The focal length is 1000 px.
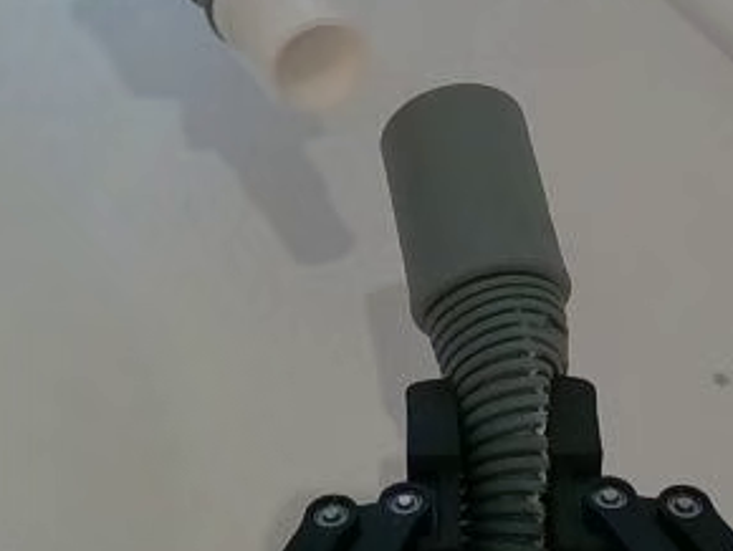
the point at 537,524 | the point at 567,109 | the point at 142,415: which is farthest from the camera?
the point at 567,109

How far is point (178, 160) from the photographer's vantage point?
1.258ft

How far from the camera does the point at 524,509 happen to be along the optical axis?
0.153 meters

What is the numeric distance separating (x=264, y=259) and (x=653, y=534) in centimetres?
23.5

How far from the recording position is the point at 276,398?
1.057 feet

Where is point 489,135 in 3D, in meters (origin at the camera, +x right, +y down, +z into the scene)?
(0.024, -0.027, 0.189)

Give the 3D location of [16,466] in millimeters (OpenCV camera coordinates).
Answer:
(-100, 55, 295)

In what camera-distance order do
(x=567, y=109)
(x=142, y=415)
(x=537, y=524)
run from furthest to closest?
(x=567, y=109)
(x=142, y=415)
(x=537, y=524)

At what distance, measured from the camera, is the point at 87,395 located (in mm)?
313

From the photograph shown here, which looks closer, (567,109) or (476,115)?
(476,115)

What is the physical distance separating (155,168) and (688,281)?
0.216 metres

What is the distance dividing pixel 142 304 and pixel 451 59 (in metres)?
0.211

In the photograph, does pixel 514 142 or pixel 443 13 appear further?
pixel 443 13

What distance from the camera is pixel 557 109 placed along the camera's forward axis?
0.463m

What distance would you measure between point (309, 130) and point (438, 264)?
235mm

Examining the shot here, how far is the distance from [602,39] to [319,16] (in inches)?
13.32

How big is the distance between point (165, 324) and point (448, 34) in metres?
0.231

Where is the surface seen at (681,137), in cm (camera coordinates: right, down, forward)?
(15.1, -6.6, 46.6)

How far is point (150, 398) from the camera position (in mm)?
316

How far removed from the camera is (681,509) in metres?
0.144

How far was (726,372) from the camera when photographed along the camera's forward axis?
14.57 inches

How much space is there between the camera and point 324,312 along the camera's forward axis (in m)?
0.346
